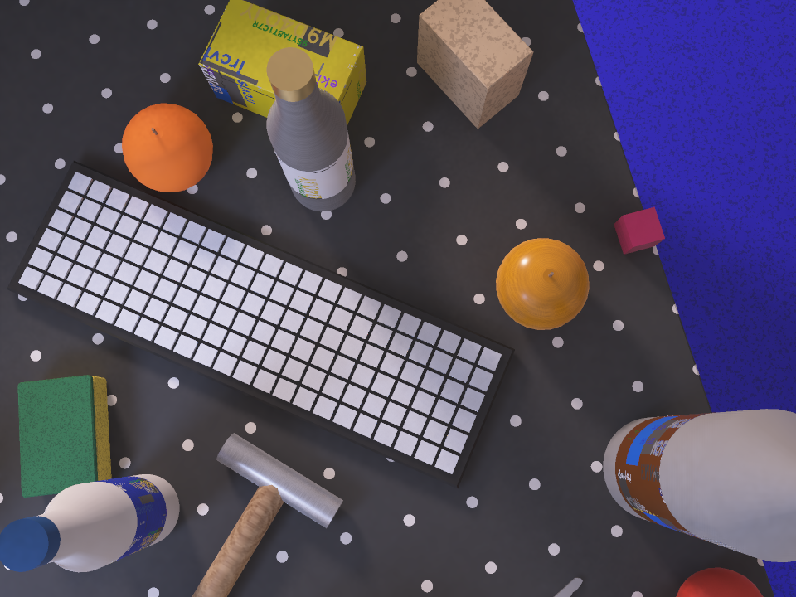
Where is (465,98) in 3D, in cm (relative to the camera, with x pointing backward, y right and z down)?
(-72.9, 6.0, -17.9)

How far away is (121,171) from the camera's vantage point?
0.75m

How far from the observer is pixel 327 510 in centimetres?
67.7

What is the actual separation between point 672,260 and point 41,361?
105.3 centimetres

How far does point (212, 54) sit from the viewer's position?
2.281 feet

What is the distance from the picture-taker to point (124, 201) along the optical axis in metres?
0.73

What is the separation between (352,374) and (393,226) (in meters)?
0.14

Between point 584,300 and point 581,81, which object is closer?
point 584,300

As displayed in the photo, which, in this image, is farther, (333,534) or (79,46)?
(79,46)

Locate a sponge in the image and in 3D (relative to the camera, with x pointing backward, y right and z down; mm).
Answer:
(63, 434), at (-675, -277, 112)

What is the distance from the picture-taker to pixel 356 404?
70.1cm

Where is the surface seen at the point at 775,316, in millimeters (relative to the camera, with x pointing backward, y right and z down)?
(-1391, 645, 30)

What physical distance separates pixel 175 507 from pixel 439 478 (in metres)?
0.23

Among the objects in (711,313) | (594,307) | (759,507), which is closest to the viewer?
(759,507)

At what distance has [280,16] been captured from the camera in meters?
0.70

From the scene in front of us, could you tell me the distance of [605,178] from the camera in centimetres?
75.1

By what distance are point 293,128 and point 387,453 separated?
28.7cm

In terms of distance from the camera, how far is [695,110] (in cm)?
145.3
